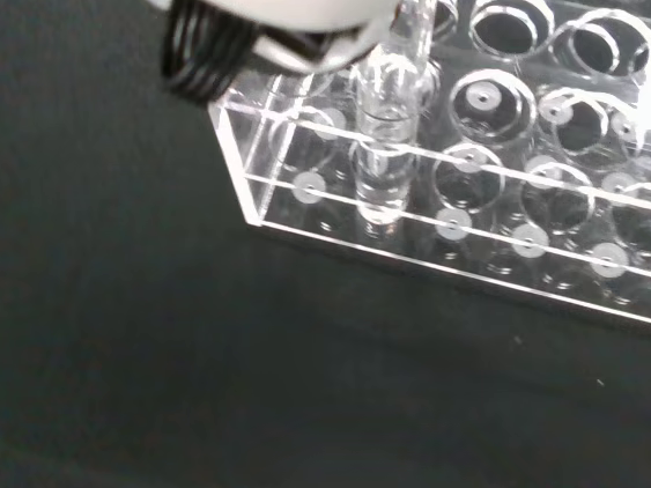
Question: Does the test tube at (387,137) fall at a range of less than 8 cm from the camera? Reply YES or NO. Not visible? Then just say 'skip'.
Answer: NO

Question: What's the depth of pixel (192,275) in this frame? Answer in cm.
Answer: 22.6

